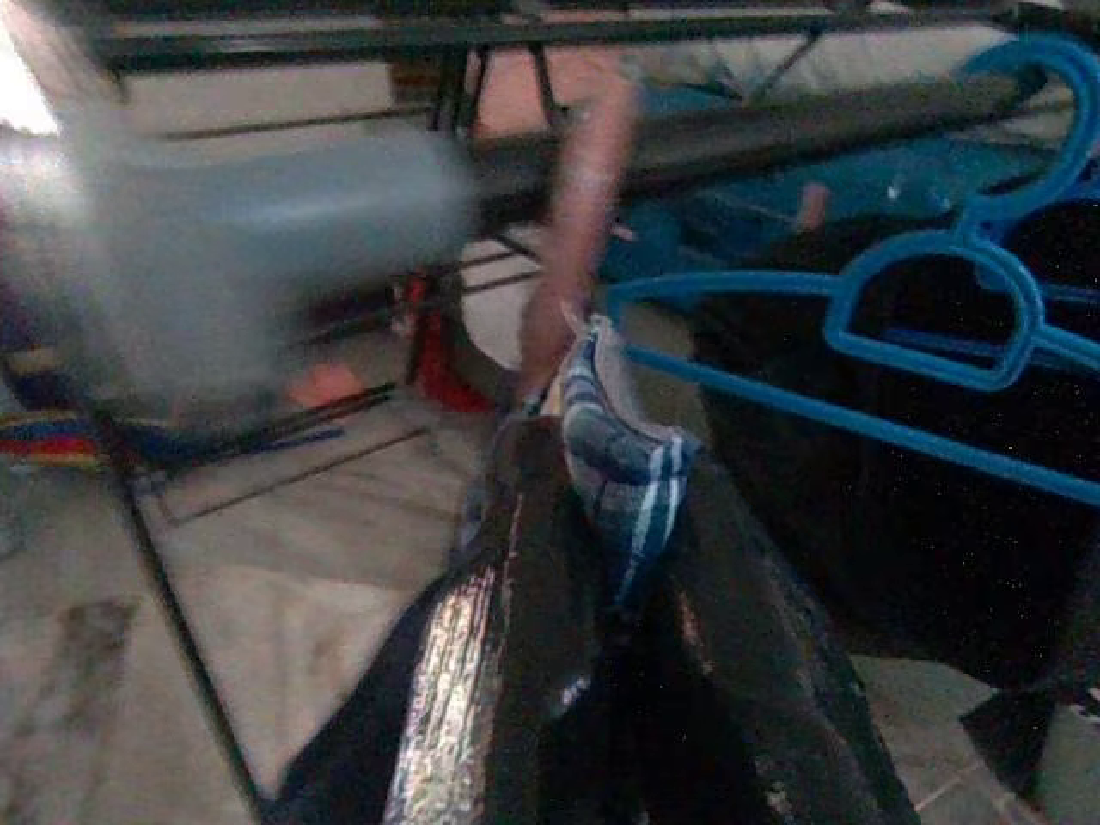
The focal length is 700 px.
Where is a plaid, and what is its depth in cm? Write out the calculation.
Location: (628, 463)
Edges: (572, 476), (688, 434)
Size in the image = √((688 - 572)² + (476 - 434)²) = 123 px
Physical size ≈ 1.3 cm
Distance = focal length · physical size / size in the image = 700 · 1.3 / 123 = 7.4 cm
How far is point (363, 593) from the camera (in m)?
1.006
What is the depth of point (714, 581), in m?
0.062
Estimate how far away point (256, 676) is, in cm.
89.8
